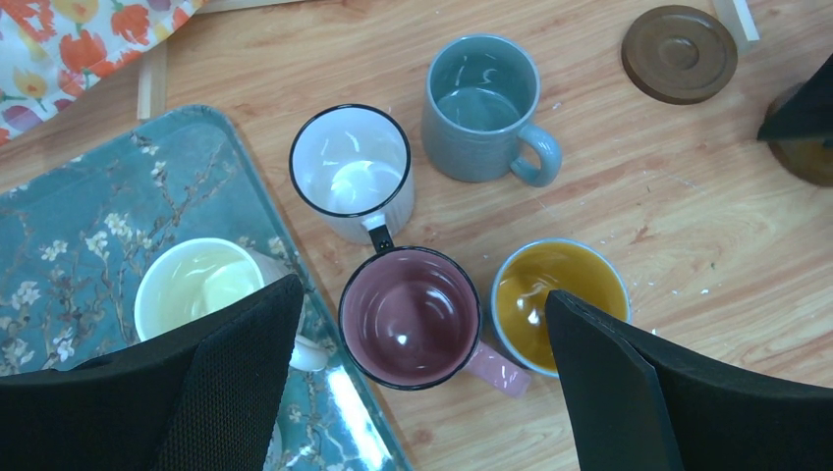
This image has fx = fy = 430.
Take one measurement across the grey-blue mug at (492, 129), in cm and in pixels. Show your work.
Physical span ~ 11.8 cm
Edge pixels: (489, 180), (498, 37)
Span in pixels = sqrt((498 - 489)**2 + (180 - 37)**2) = 143 px
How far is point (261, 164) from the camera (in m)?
0.41
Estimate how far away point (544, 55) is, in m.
0.43
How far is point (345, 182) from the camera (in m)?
0.38
